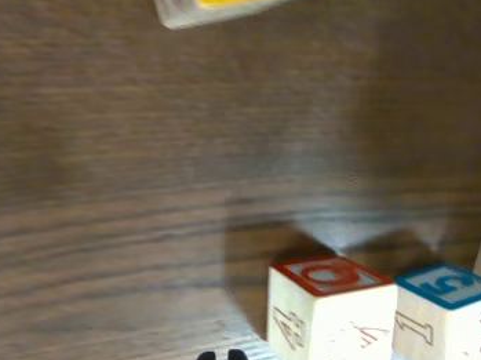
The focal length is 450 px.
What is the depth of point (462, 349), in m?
0.155
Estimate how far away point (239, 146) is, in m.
0.140
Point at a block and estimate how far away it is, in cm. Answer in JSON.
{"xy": [330, 295], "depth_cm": 12.9}
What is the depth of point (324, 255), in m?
0.161
